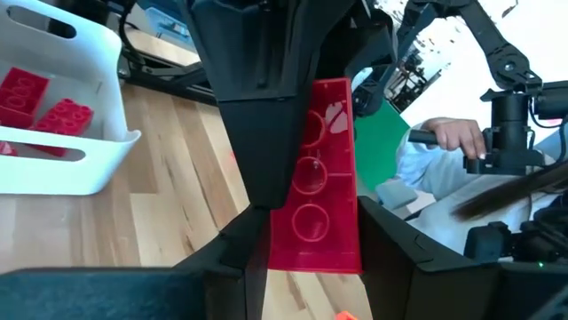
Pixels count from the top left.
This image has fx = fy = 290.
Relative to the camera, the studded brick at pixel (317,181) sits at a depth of 3.8 inches.
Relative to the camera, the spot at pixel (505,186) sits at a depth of 24.1 inches.
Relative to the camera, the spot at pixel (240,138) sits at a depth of 3.5 inches.
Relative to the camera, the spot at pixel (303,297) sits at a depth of 13.9 inches.
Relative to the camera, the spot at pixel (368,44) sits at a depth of 4.8 inches.
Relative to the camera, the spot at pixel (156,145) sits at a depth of 14.8 inches.
